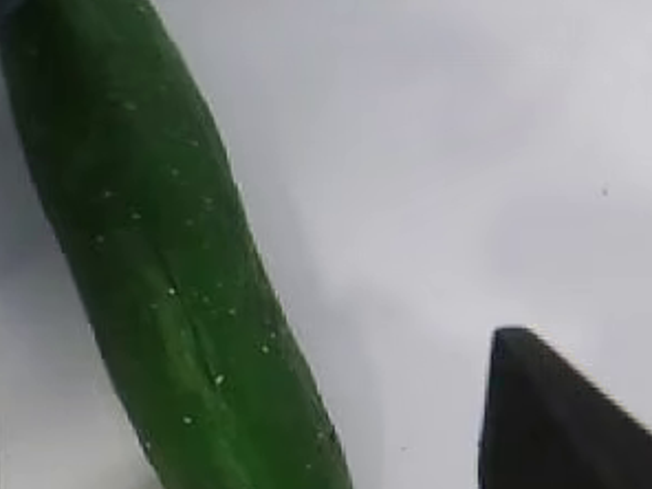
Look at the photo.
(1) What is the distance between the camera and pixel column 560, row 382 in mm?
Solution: roughly 106 millimetres
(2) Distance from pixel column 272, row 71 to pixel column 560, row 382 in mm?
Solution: roughly 250 millimetres
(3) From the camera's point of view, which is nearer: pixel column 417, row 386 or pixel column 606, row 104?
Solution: pixel column 417, row 386
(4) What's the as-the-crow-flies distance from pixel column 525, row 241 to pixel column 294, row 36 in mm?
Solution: roughly 101 millimetres
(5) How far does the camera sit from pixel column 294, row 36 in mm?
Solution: roughly 352 millimetres
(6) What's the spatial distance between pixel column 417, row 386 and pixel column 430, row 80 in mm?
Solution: roughly 106 millimetres
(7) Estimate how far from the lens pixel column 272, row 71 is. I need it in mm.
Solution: roughly 343 millimetres
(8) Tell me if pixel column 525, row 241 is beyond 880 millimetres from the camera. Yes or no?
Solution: no
